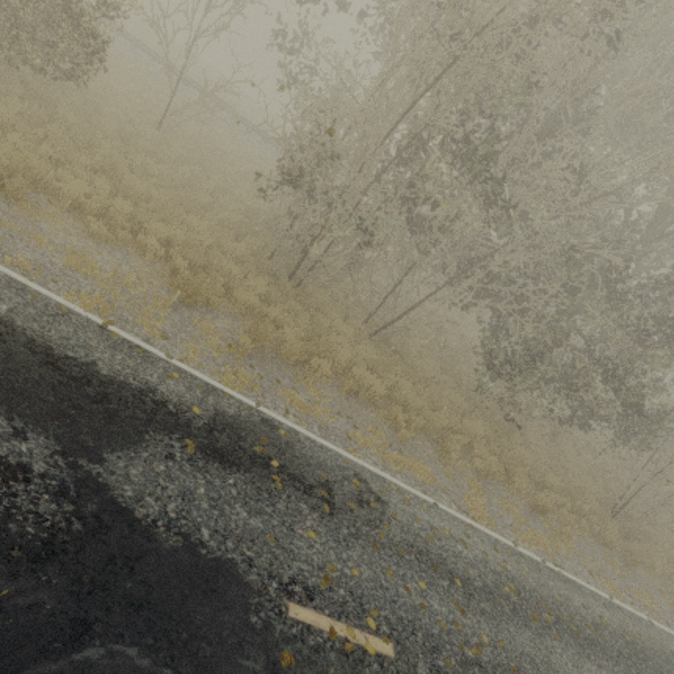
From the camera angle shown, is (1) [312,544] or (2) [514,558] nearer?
(1) [312,544]

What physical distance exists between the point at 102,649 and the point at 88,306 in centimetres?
516

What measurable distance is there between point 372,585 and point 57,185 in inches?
370

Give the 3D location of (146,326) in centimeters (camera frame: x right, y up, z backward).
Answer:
(-323, 15, -821)

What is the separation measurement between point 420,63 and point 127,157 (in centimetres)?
783

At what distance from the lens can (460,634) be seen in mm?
6728

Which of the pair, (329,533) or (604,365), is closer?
(329,533)

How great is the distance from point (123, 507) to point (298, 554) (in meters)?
2.28

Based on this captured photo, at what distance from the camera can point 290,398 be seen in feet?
30.8

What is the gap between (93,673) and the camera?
11.1 feet

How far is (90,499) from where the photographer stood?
15.0 feet

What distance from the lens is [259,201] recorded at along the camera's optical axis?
18993 mm

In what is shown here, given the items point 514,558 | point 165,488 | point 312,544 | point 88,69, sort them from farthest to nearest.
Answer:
point 88,69
point 514,558
point 312,544
point 165,488

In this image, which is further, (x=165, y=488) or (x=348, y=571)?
(x=348, y=571)

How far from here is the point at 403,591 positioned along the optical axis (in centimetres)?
666

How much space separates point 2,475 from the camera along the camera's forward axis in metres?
4.15

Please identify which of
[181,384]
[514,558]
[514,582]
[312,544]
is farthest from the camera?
[514,558]

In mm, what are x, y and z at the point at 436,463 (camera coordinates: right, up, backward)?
(2195, -2895, -11396)

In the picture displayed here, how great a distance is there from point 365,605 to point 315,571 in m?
0.78

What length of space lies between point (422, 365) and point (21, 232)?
1130 cm

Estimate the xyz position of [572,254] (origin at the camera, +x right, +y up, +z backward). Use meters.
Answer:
(5.78, 1.93, -13.83)

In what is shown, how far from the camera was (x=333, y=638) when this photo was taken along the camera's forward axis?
5171 mm

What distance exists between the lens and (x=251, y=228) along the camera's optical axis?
50.1ft
